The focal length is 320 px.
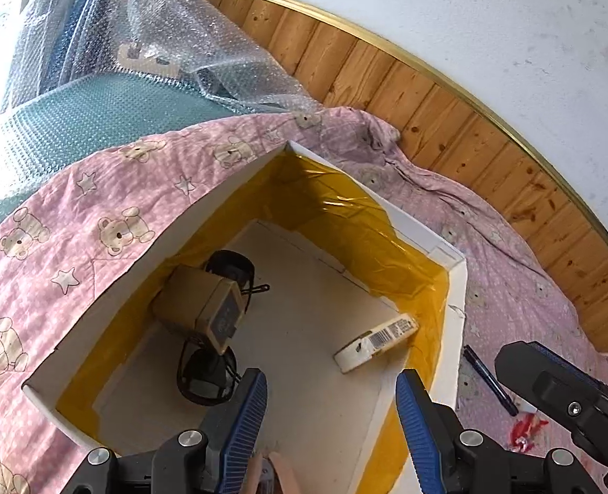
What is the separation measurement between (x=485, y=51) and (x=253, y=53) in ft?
1.484

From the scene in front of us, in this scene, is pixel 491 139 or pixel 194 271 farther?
pixel 491 139

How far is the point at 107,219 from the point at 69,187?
0.071m

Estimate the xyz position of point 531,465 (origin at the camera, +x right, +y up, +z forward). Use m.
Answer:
(0.059, -0.055, 0.053)

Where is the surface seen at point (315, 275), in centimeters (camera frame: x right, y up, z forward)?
(1.4, -3.3, 37.4)

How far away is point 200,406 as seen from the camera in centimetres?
23.2

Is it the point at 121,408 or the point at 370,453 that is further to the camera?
the point at 370,453

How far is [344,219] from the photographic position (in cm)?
34.4

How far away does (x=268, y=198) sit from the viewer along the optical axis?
14.32 inches

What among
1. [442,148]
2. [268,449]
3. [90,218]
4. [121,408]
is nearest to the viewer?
[121,408]

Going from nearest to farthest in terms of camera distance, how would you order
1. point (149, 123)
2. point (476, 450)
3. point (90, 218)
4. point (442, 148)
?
point (476, 450) < point (90, 218) < point (149, 123) < point (442, 148)

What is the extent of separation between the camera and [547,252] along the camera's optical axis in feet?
1.923

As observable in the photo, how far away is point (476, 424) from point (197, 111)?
2.214 feet

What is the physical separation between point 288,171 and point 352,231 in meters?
0.095

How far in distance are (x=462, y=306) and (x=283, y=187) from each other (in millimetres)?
220

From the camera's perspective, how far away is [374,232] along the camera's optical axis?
1.111 ft

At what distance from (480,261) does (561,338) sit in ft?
0.958

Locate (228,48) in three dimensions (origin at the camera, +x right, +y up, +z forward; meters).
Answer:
(-0.164, 0.417, 0.570)

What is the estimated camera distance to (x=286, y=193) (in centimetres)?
35.4

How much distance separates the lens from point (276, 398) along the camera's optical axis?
26.1cm

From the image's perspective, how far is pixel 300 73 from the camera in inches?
25.68

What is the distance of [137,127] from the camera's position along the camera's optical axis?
18.20 inches

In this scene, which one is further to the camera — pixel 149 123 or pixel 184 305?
pixel 149 123
